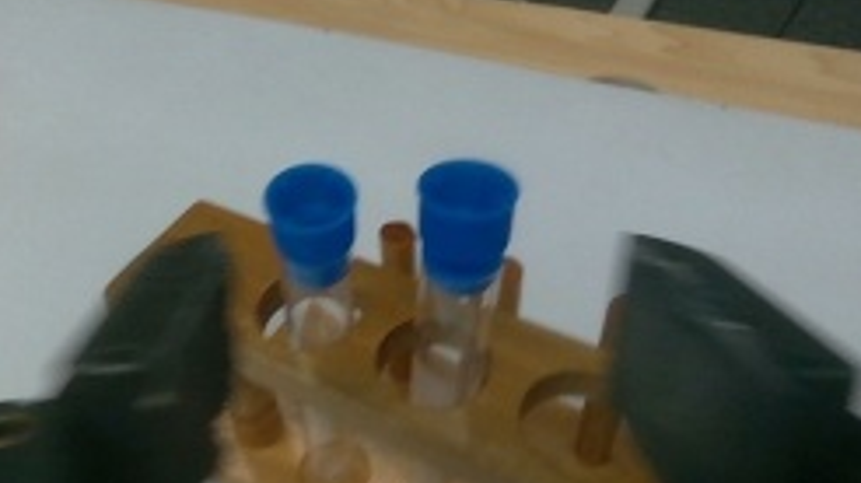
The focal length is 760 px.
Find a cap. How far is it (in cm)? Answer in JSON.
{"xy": [467, 190], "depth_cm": 12.4}
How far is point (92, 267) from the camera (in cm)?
30.1
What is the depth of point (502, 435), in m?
0.135
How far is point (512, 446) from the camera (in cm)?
13.3
